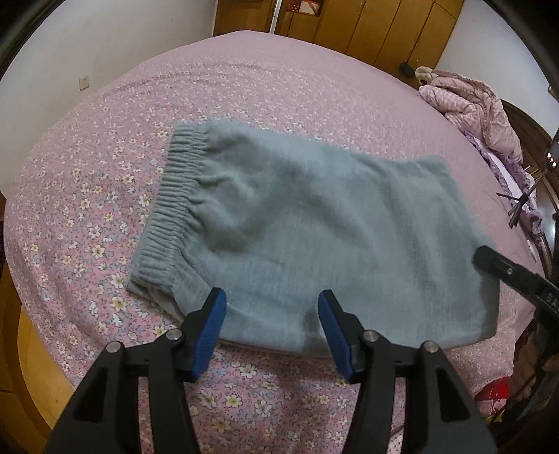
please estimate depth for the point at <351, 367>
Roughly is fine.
About 62 mm from the camera.
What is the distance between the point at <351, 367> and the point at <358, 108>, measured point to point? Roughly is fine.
Somewhere around 479 mm.
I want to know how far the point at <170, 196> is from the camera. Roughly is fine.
About 139 mm from the camera.
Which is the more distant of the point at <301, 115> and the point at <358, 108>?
It's the point at <358, 108>.
